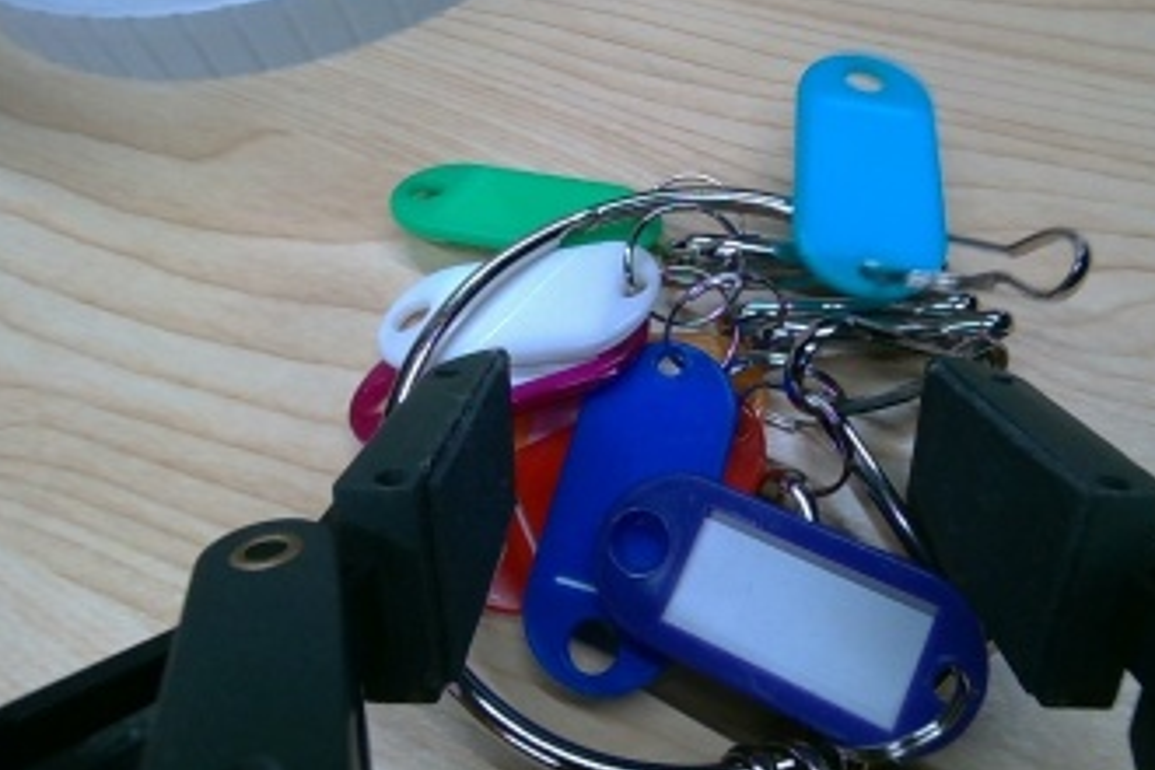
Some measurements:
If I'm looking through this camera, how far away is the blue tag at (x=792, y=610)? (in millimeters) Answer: Around 91 mm.
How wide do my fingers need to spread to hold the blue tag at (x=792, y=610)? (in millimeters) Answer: Around 21 mm.
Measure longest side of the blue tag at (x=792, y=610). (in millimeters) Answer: Around 48 mm.
